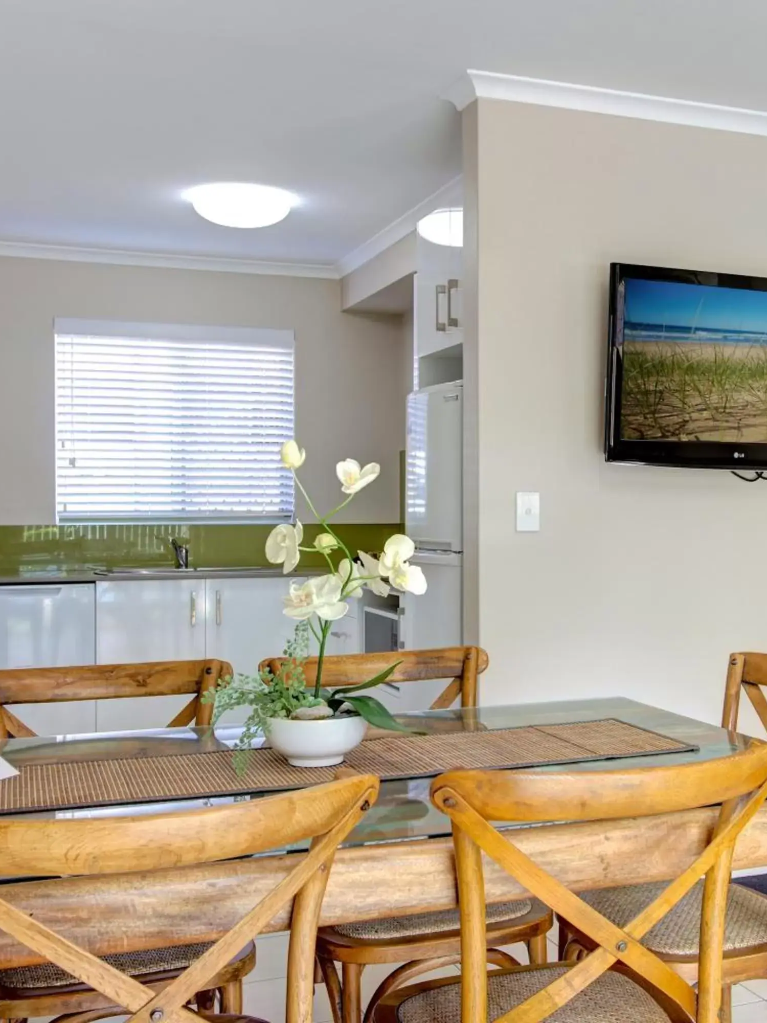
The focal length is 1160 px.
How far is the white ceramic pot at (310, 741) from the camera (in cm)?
189.3
